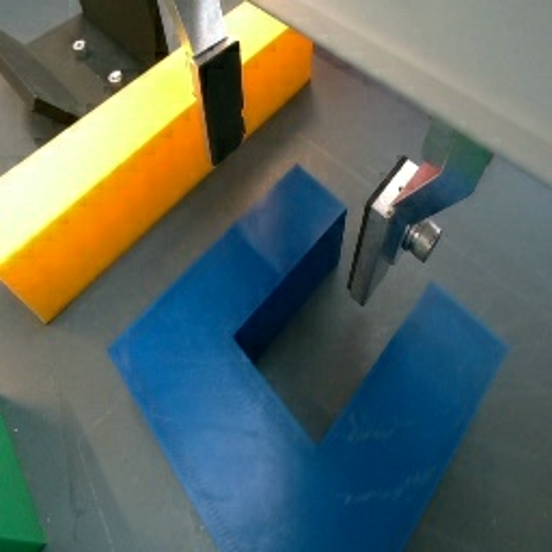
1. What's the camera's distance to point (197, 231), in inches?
7 in
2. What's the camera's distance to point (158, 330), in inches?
5 in
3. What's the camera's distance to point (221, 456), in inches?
4 in
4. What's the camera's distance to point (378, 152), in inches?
8 in
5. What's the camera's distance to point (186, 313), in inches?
5 in
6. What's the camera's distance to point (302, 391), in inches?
6 in
